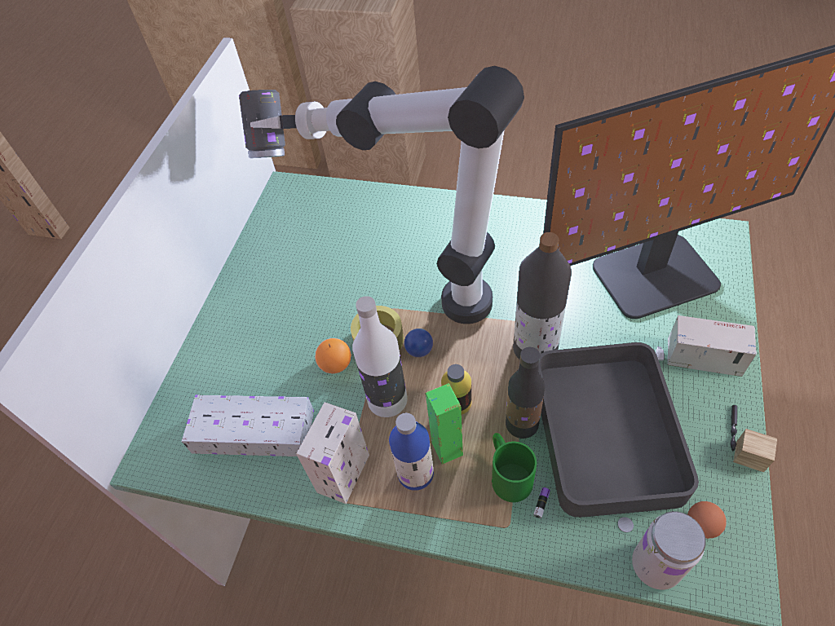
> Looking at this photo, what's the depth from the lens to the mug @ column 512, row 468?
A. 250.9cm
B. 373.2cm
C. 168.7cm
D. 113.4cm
D
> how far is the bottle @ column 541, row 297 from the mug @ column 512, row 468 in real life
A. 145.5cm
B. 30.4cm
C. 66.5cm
B
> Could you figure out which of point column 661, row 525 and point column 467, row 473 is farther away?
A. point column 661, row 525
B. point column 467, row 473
B
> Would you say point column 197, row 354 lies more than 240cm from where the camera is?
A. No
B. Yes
A
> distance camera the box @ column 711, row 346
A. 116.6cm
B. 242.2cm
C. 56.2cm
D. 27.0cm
A
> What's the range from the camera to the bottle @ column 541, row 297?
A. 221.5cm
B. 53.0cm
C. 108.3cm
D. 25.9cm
C
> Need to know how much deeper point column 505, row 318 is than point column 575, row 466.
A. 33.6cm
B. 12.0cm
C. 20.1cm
C
